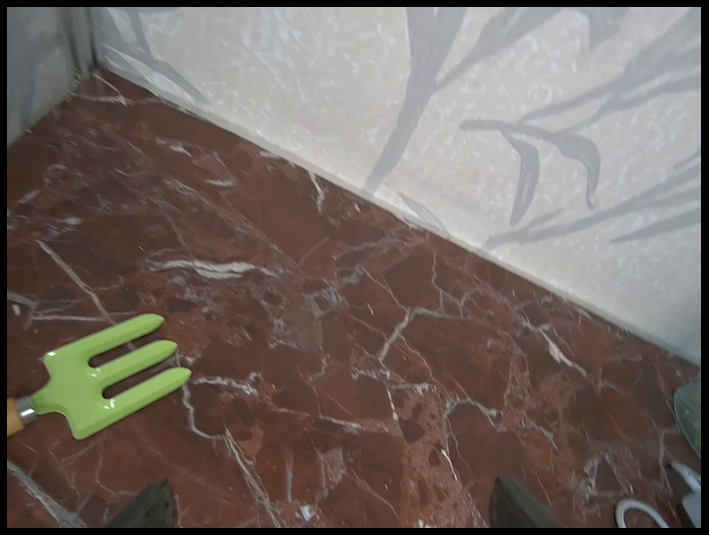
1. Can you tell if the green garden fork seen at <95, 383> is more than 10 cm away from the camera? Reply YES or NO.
YES
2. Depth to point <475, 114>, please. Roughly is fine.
Looks like 45 cm.
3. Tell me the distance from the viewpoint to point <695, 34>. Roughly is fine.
Roughly 37 cm.
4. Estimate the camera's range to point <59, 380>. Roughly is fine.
Roughly 26 cm.
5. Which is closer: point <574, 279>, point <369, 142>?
Point <369, 142> is in front.
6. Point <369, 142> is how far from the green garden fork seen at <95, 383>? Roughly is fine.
My estimate is 40 cm.
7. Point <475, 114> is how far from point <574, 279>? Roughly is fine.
32 cm or so.
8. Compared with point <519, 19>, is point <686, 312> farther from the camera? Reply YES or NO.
YES
